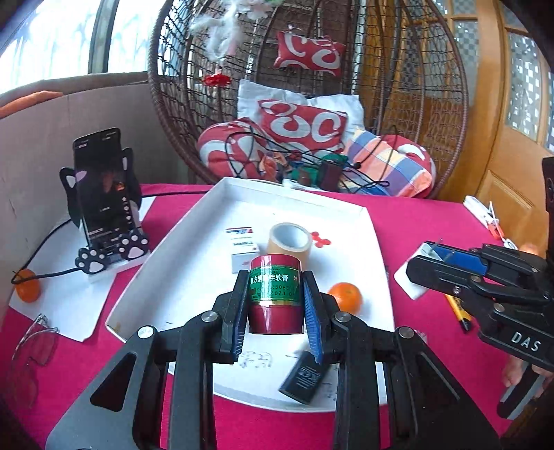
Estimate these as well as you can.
| Distance (the white tray at pixel (194, 222), the cat-shaped stand at pixel (104, 194)) | 131 mm |
| estimated width of the green label | 25 mm |
| the white tray vs the cat-shaped stand nearer | The cat-shaped stand |
| greater camera distance (the black block, the green label) | The black block |
